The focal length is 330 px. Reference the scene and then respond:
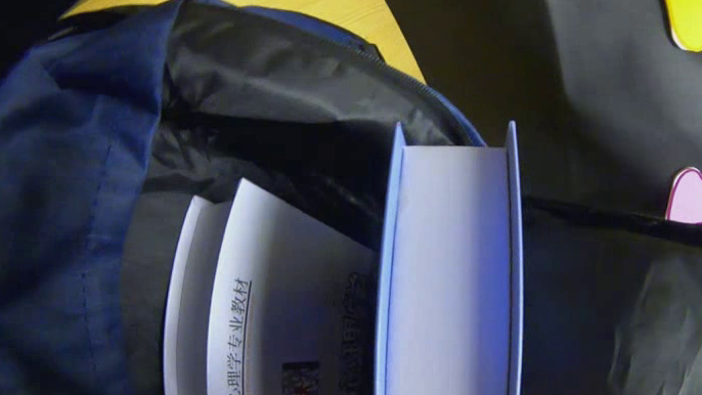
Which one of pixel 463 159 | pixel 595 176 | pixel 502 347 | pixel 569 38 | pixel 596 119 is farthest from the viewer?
pixel 595 176

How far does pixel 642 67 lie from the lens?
0.25 meters

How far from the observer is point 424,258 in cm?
9.7

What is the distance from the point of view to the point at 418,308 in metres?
0.09

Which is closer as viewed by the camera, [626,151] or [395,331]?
[395,331]

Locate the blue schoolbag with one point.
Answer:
(40,245)

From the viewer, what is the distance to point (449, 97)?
42.7 cm

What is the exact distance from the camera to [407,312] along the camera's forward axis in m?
0.09

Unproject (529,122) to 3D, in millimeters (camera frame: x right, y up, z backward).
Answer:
(233, 132, -393)

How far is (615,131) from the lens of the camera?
0.33 meters

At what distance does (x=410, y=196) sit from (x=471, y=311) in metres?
0.05

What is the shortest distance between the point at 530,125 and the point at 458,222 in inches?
15.14

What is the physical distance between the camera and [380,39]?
0.32m

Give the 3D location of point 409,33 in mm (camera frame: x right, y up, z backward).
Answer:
(53, 246, -368)

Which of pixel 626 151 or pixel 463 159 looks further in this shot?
pixel 626 151

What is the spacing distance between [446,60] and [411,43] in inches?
2.08

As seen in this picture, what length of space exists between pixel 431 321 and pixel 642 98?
1.415 ft

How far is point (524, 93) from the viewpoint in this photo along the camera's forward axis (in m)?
0.36
